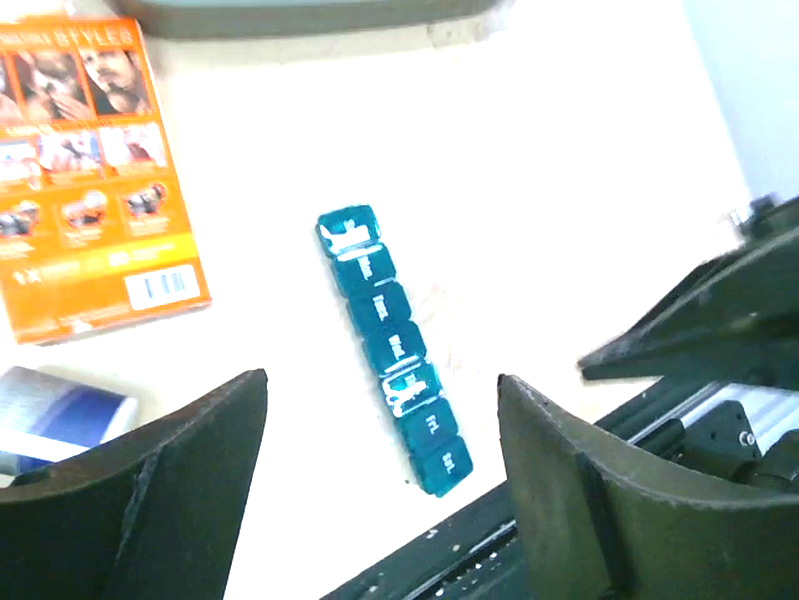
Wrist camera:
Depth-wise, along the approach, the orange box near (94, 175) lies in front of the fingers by 15.4 cm.
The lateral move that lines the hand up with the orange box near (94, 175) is 16.7 cm to the left.
